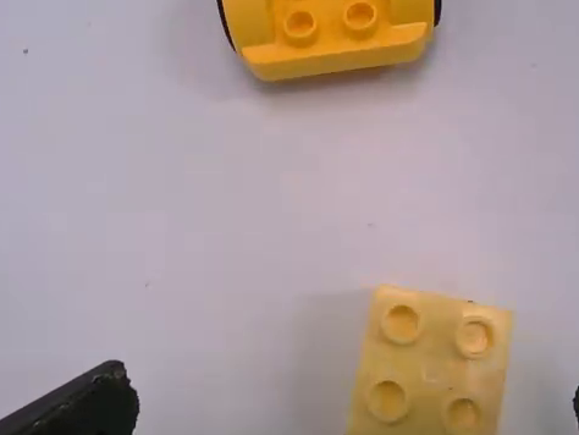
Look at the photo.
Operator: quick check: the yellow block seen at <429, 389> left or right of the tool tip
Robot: Right.
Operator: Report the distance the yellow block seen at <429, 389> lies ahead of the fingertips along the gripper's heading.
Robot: 0.7 cm.
